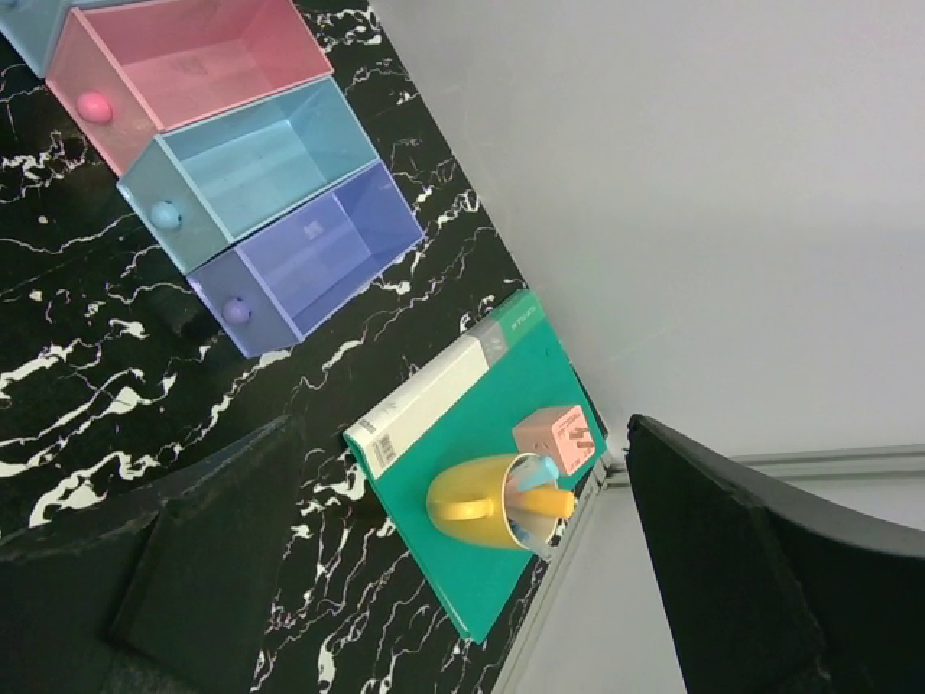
Q: Determine whether the yellow mug near <486, 503> is within 50 cm of the end-effector fingertips.
A: yes
Q: Can you tell me the distance from the gripper's fingers to the orange-yellow stick near <552, 502> in centimetres? Just the number.
A: 36.6
